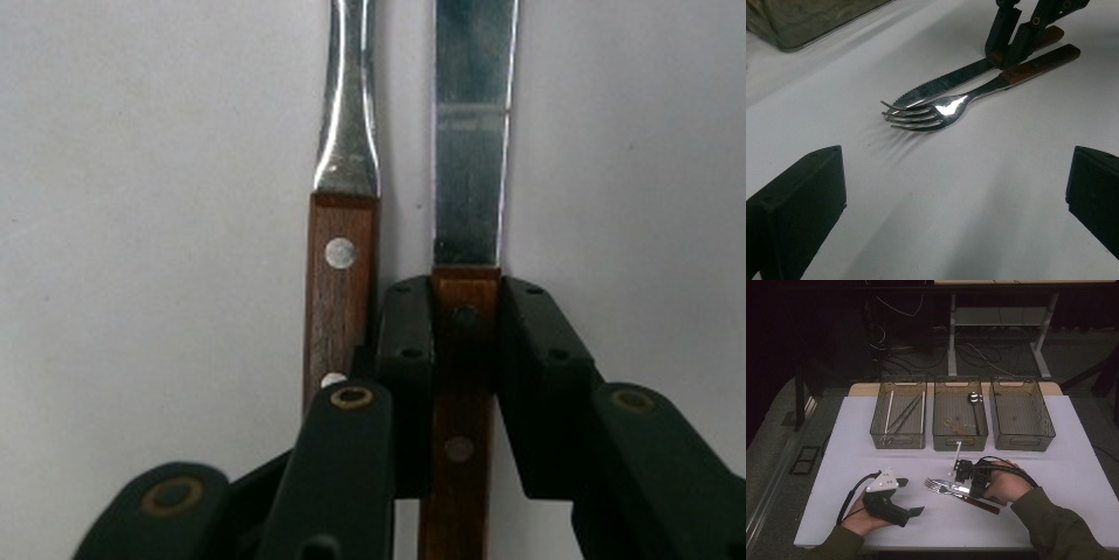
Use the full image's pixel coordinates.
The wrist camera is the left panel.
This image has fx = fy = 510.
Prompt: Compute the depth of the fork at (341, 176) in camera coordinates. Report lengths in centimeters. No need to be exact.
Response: Roughly 10 centimeters.

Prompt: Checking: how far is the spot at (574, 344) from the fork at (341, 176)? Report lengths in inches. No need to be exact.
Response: About 2 inches apart.

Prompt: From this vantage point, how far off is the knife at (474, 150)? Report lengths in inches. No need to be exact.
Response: That's 3 inches.

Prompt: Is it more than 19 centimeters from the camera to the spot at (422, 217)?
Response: no

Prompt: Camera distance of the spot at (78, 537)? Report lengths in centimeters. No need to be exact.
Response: The spot at (78, 537) sits about 12 centimeters away.

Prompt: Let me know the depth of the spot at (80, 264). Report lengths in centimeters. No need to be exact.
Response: 11 centimeters, roughly.

